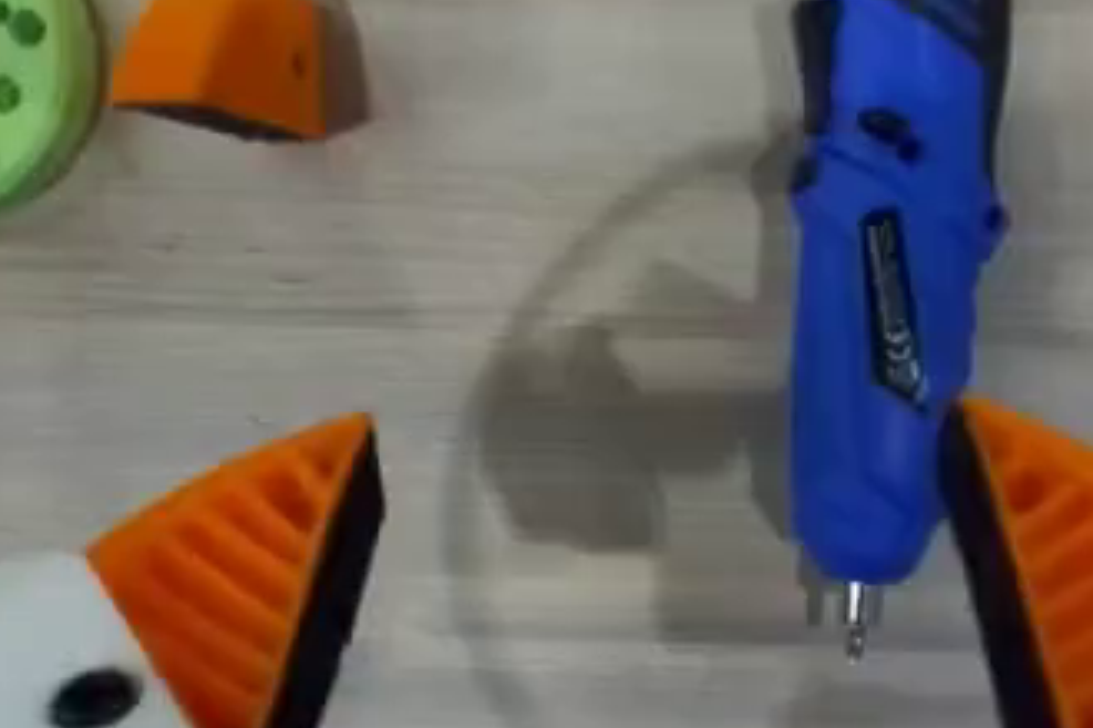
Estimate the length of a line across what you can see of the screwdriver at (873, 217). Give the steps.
Physical size ≈ 5.3 cm
Edges: (794, 216), (1000, 220)
Apparent size = √((1000 - 794)² + (220 - 216)²) = 206 px
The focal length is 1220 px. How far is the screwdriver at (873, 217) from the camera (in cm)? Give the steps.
Depth = focal length × physical size / apparent size = 1220 × 5.3 / 206 = 31.4 cm
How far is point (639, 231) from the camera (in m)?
0.346
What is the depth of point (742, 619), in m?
0.355
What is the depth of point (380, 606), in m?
0.361
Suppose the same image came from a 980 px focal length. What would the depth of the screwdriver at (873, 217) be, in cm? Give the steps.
Depth = focal length × physical size / apparent size = 980 × 5.3 / 206 = 25.2 cm
